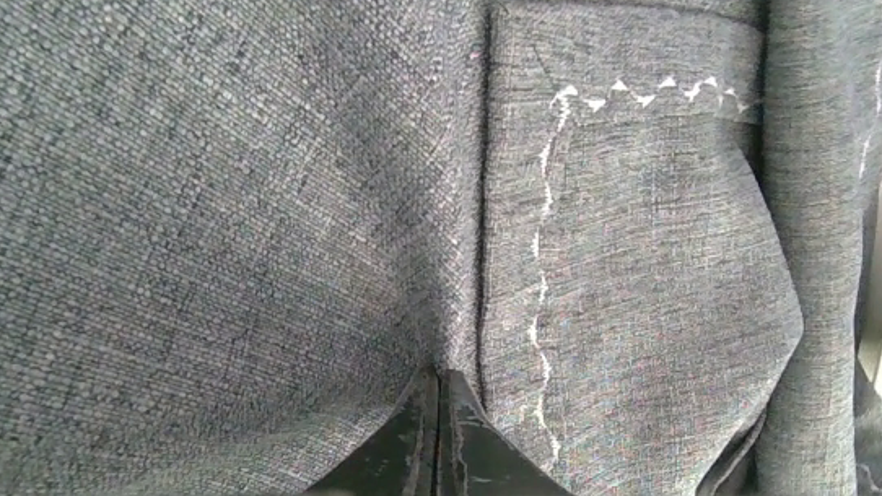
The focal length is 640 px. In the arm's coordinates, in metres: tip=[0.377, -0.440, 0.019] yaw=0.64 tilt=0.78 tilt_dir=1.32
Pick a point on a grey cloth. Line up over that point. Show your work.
Grey cloth: pixel (235, 169)
Spot straight below the gripper: (425, 376)
Offset right in the image ≈ -0.037 m
Offset up in the image ≈ 0.054 m
Image right, in the arm's axes = (cos(yaw), sin(yaw)) = (cos(0.64), sin(0.64)) = (0.802, 0.597)
Image up, in the arm's axes = (-sin(yaw), cos(yaw)) = (-0.597, 0.802)
Move = offset right × image right + offset up × image up = -0.037 × (0.802, 0.597) + 0.054 × (-0.597, 0.802) = (-0.062, 0.021) m
Goal = tip + move = (0.377, -0.440) + (-0.062, 0.021) = (0.315, -0.419) m
Length of the move = √((-0.062)² + 0.021²) = 0.065 m
Lined up to begin with (within 0.02 m)? 0.065 ≥ 0.02, so no
